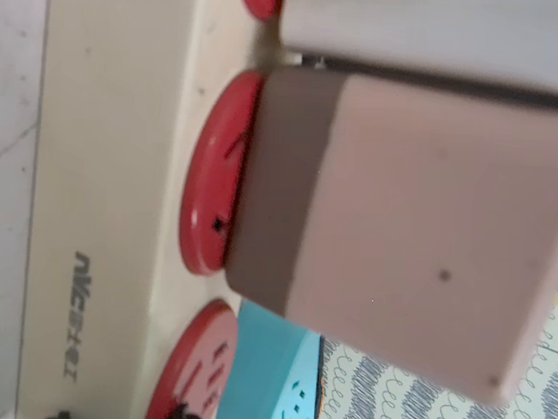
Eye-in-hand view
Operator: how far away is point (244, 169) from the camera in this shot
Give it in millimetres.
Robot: It's about 86 millimeters away.
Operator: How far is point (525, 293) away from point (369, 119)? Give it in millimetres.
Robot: Around 29 millimeters, point to point.
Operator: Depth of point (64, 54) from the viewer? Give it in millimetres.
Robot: 71 millimeters or so.
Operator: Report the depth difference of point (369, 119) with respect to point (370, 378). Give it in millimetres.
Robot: I'd say -584 millimeters.
